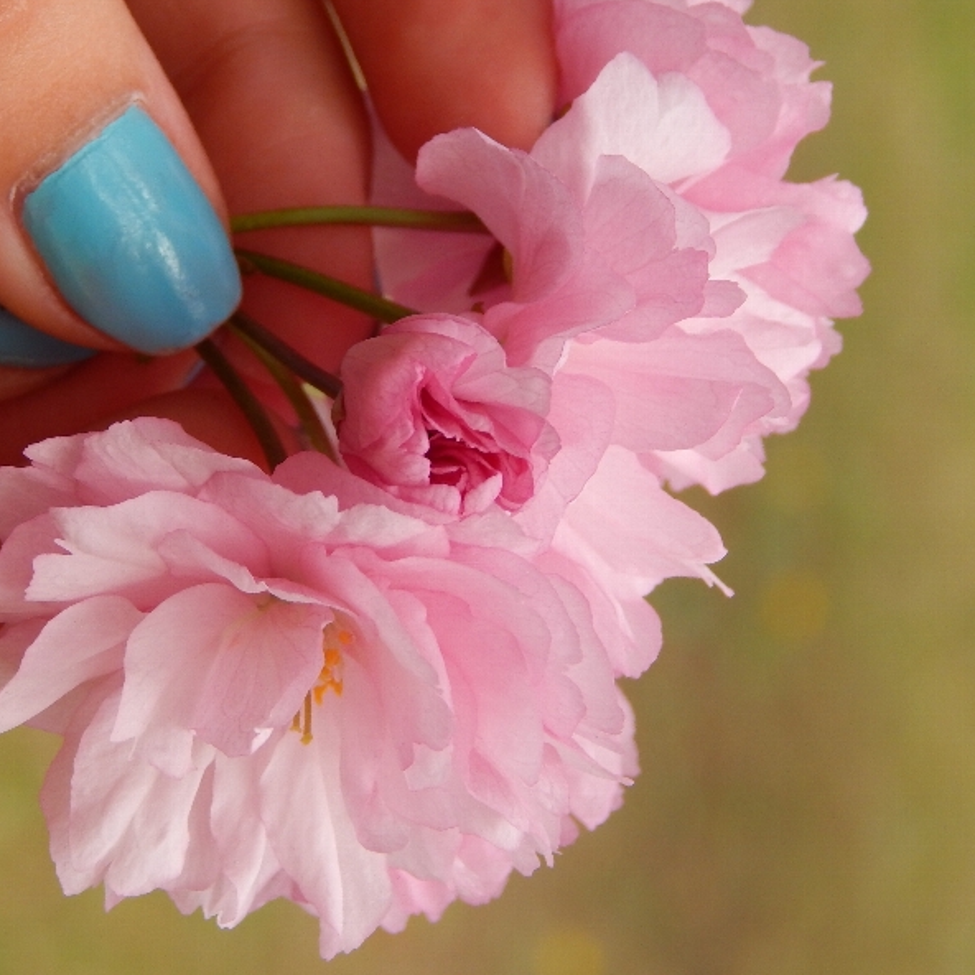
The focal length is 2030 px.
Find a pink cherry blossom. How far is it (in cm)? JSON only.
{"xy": [289, 682], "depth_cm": 10.5}
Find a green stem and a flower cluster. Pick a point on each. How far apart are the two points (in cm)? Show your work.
Green stem: at (358, 219), depth ≈ 12.4 cm
Flower cluster: at (433, 499), depth ≈ 10.3 cm
Gap across the image ≈ 1.6 cm
Depth gap = 12.4 − 10.3 = 2.1 cm
Distance = √(gap across the image² + depth gap²) = √(1.6² + 2.1²) = 2.6 cm
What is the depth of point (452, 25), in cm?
13.8
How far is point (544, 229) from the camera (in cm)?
10.7
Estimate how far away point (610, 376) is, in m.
0.109
